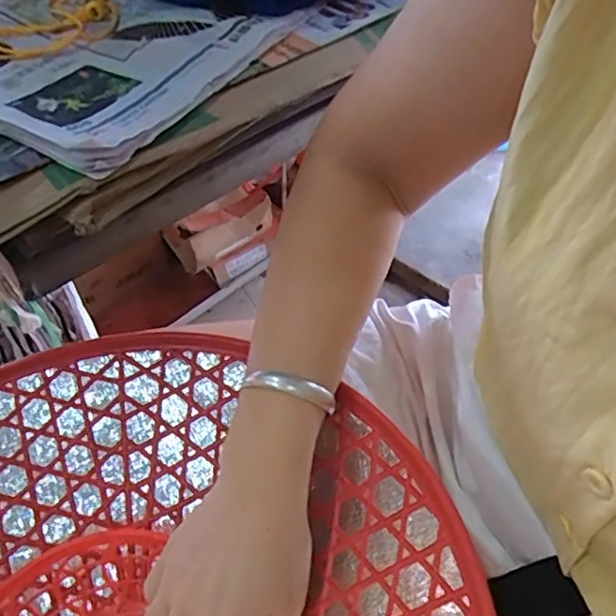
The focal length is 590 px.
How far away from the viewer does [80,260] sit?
13.32 inches

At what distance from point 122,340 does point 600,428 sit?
0.316m

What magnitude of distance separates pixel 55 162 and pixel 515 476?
1.038 ft

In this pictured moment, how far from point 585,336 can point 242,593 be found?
0.213 meters

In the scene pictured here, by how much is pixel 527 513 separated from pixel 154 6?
43.5 centimetres

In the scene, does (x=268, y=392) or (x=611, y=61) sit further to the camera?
(x=268, y=392)

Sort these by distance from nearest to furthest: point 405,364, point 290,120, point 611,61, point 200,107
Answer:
point 611,61, point 200,107, point 290,120, point 405,364

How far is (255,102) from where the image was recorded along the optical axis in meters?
0.370

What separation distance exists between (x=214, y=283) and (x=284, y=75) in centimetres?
77.1

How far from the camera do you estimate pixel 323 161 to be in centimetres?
34.3

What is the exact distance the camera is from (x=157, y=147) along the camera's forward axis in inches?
13.14

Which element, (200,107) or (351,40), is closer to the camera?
(200,107)

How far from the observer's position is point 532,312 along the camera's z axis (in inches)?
9.51

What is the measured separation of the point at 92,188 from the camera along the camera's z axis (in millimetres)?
312

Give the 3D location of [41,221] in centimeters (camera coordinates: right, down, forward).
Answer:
(-14.2, -4.6, 30.5)

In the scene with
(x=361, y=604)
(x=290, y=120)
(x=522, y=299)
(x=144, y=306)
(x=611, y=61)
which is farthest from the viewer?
(x=144, y=306)

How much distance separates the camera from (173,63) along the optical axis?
385mm

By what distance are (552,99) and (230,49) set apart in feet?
0.820

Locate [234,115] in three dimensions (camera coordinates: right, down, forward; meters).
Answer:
(-0.046, -0.120, 0.362)

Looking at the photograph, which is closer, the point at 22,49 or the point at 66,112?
the point at 66,112

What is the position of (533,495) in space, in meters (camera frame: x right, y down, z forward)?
(0.120, 0.100, 0.321)

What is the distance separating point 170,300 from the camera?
3.497 ft

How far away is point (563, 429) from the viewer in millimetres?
247
